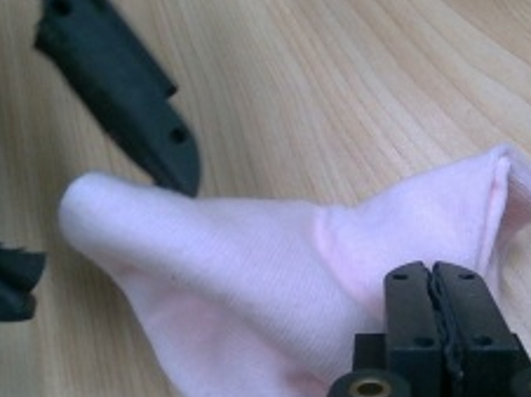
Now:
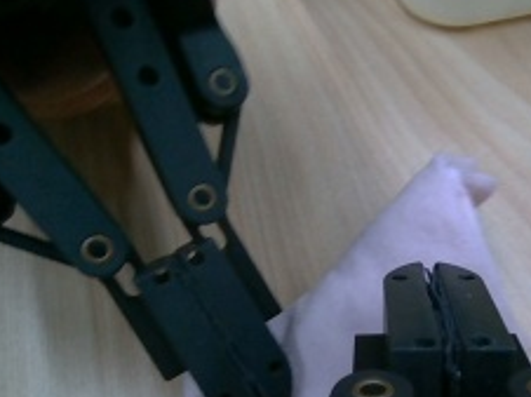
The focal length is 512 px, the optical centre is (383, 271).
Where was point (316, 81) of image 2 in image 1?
[278, 37]
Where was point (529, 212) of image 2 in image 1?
hidden
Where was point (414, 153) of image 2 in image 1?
[388, 113]
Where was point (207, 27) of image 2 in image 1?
moved
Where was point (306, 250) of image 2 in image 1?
hidden
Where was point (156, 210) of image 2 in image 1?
hidden
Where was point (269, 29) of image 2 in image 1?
out of view
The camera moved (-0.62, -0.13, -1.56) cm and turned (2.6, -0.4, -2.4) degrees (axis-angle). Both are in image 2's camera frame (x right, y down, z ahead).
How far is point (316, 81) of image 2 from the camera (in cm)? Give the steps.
Same point in image 1: (278, 37)
Lens distortion: small
Corrected for the turn = (278, 37) rotated by (-2.6, 0.4, 2.4) degrees = (293, 61)
Parallax in x = 293 - 316 = -23 px
Pixels from centre = 293 - 383 = -90 px
Depth = (focal length × move right - pixels from centre × move ahead) / parallax = (512 × (-0.62) - (-90) × (-1.56)) / (-23) = (-317.44 - 140.4) / (-23) = -457.84 / (-23) = 19.9 cm
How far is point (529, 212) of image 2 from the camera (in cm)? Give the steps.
Same point in image 1: hidden, so can't triangulate
Depth by eye ≈ 17.2 cm
